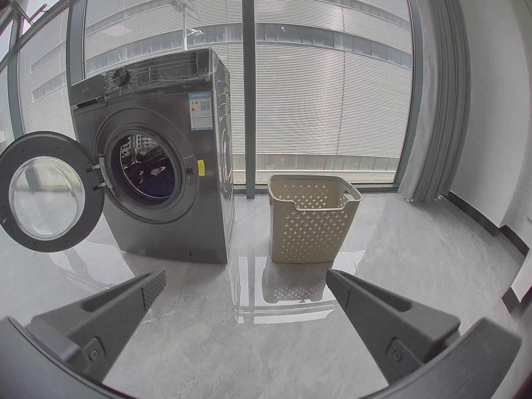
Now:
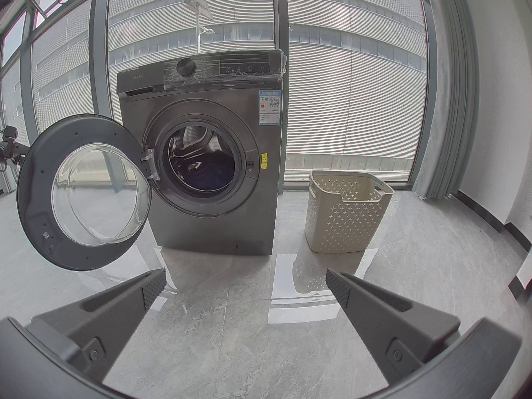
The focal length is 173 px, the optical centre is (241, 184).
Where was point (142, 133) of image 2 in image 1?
[93, 143]
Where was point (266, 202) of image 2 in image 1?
[211, 210]
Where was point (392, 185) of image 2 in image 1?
[375, 187]
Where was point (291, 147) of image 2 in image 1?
[263, 149]
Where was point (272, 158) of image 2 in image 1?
[208, 164]
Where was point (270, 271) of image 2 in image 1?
[224, 281]
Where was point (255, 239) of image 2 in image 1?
[207, 247]
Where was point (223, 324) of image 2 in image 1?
[168, 331]
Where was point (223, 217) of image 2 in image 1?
[172, 225]
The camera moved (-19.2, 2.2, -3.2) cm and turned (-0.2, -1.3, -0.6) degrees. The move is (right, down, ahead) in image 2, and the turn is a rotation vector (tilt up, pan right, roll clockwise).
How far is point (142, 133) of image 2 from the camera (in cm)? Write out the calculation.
In image 1: (93, 143)
Lens distortion: too large to triangulate
Estimated depth: about 57.7 cm
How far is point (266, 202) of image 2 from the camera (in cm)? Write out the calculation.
In image 1: (211, 210)
Lens distortion: small
Corrected for the turn = (211, 210) rotated by (0.2, 1.3, 0.6) degrees = (215, 209)
Disparity in x = 215 - 266 = -51 px
Pixels from centre = 215 - 241 = -26 px
Depth = (focal length * move right - pixels from centre * move ahead) / disparity = (173 * (-19.2) - (-26) * (-3.2)) / (-51) = (-3321.6 - 83.2) / (-51) = -3404.8 / (-51) = 66.8 cm
